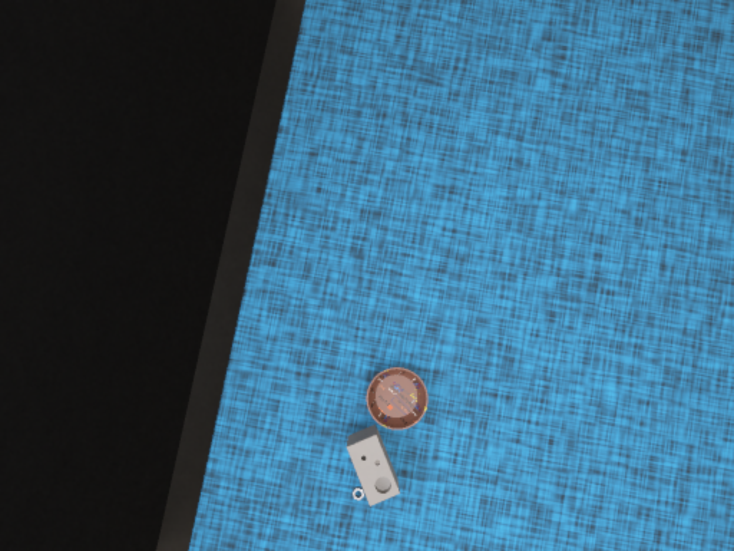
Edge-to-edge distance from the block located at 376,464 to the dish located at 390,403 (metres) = 0.006
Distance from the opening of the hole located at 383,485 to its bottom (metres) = 0.009
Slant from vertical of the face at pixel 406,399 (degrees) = 90
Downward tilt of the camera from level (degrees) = 86
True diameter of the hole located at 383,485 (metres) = 0.018
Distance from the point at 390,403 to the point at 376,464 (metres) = 0.072
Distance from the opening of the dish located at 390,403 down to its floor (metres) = 0.016
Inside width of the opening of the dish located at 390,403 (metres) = 0.069
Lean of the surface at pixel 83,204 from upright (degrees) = 0
